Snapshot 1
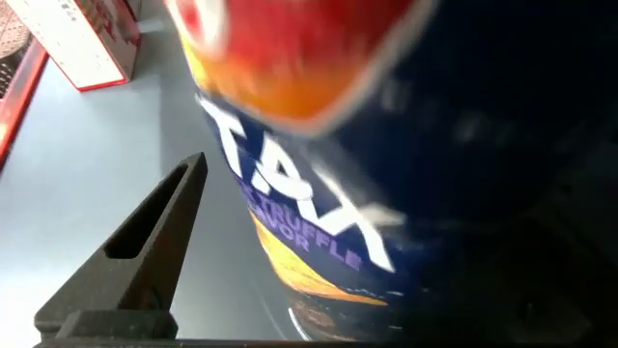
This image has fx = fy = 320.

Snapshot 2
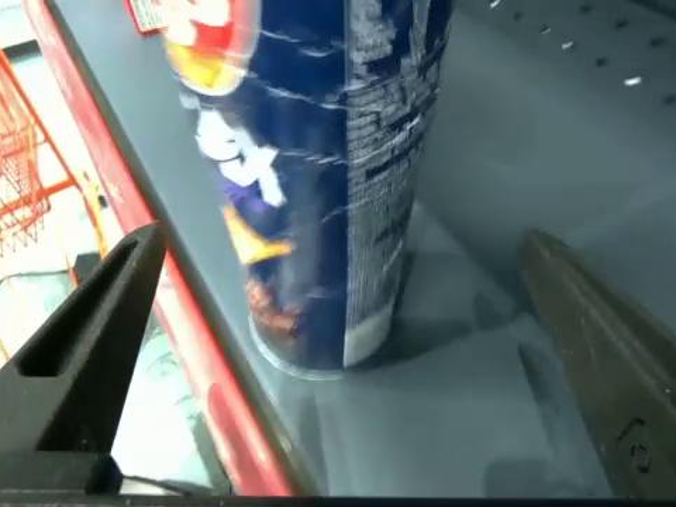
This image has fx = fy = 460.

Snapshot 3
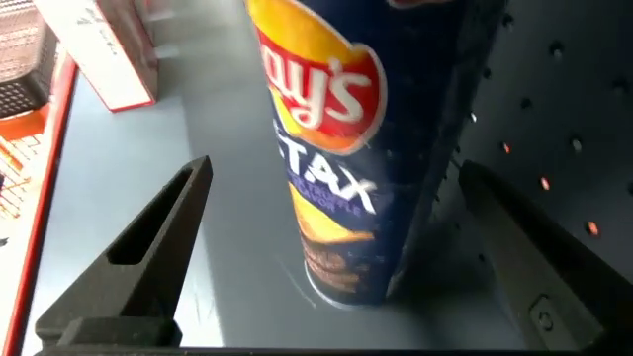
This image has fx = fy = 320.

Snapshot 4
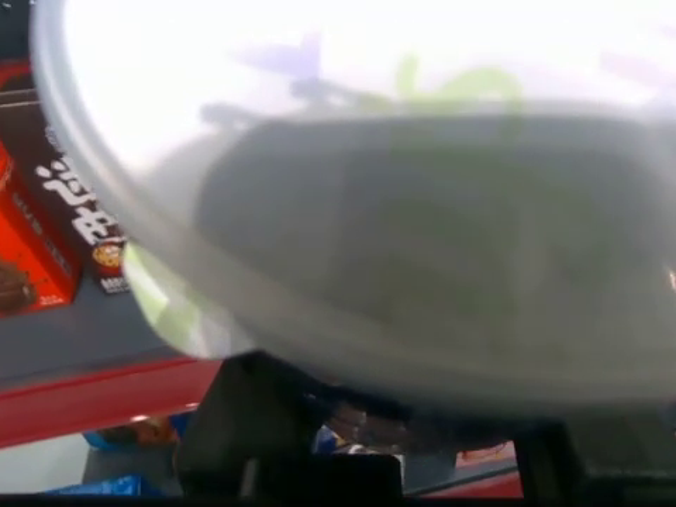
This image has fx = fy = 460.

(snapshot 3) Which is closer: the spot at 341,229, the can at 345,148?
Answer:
the can at 345,148
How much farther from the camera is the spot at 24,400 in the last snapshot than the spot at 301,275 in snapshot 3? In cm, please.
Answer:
5.5 centimetres
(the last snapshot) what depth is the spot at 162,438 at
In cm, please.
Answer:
about 57.9 centimetres
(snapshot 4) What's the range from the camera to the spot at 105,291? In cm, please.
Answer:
about 32.0 centimetres
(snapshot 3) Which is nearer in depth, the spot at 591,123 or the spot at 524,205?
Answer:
the spot at 524,205
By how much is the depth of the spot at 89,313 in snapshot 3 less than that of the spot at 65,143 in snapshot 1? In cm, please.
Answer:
18.9 centimetres
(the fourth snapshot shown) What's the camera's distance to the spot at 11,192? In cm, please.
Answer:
about 27.4 centimetres
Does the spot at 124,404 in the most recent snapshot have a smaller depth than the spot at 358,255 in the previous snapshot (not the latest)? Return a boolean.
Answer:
false
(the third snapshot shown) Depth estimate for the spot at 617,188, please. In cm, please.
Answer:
about 11.7 centimetres
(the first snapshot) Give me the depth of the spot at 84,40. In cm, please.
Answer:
about 25.8 centimetres
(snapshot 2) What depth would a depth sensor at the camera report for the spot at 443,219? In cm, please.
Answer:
about 26.1 centimetres
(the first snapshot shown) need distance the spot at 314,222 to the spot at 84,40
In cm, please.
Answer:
about 29.6 centimetres
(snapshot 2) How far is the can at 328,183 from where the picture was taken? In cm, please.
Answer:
about 11.6 centimetres
